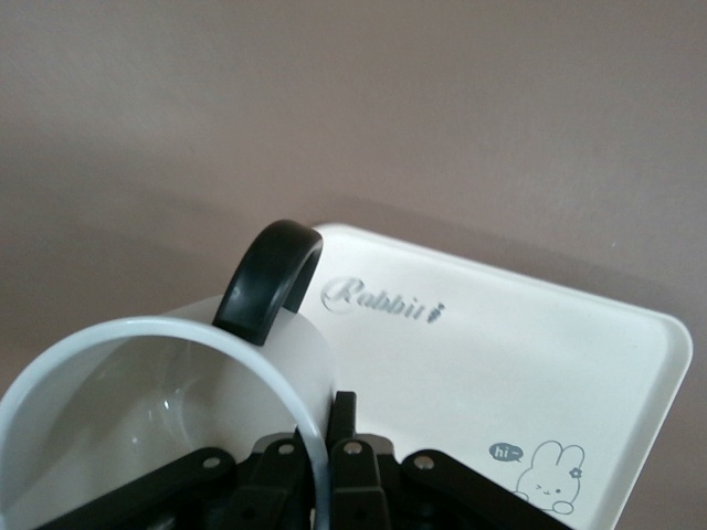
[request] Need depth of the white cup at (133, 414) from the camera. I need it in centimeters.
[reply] From the viewpoint of this photo, the white cup at (133, 414) is 18 centimeters away.
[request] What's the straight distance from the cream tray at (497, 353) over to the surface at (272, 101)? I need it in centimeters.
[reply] The real-world distance between the cream tray at (497, 353) and the surface at (272, 101) is approximately 24 centimeters.
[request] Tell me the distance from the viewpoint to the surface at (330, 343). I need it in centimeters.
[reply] The scene depth at the surface at (330, 343) is 31 centimeters.
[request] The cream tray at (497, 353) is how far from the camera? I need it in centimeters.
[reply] In this image, the depth of the cream tray at (497, 353) is roughly 32 centimeters.
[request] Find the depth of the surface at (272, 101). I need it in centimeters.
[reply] The surface at (272, 101) sits 28 centimeters from the camera.
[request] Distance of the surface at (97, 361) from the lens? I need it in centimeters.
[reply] The distance from the camera to the surface at (97, 361) comes out to 14 centimeters.
